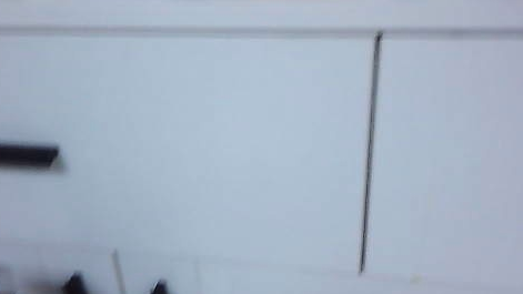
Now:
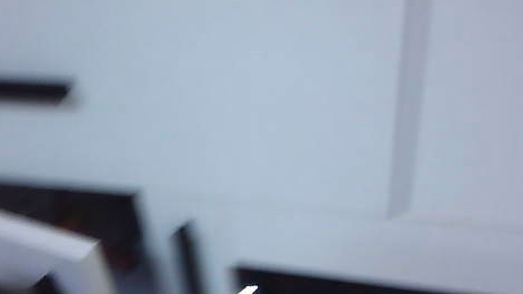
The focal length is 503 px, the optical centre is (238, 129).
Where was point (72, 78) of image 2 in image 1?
[57, 145]
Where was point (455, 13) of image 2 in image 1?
[410, 93]
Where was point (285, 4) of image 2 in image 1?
[261, 81]
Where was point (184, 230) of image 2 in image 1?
[161, 289]
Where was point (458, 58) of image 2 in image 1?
[414, 131]
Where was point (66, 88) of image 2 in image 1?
[54, 151]
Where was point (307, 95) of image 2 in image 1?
[280, 162]
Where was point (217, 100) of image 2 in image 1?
[197, 164]
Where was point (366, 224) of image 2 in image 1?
[336, 284]
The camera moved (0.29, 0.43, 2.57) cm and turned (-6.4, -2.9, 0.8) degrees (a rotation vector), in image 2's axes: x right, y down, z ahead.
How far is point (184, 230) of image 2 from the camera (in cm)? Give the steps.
Match in image 1: (161, 289)
Lens distortion: small
Corrected for the turn = (161, 289) rotated by (6.4, 2.9, -0.8) degrees = (190, 229)
Parallax in x = 190 − 184 = 6 px, too small to triangulate
Estimated depth ≈ 40.2 cm
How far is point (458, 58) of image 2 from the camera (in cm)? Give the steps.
Match in image 1: (414, 131)
Lens distortion: small
Corrected for the turn = (414, 131) rotated by (6.4, 2.9, -0.8) degrees = (444, 71)
Parallax in x = 444 − 458 = -14 px
Pixels from centre = 444 − 238 = 206 px
Depth = (focal length × move right − pixels from centre × move ahead) ÷ parallax = (503 × 0.29 − 206 × 2.57) ÷ (-14) = (145.87 − 529.42) ÷ (-14) = -383.55 ÷ (-14) = 27.4 cm
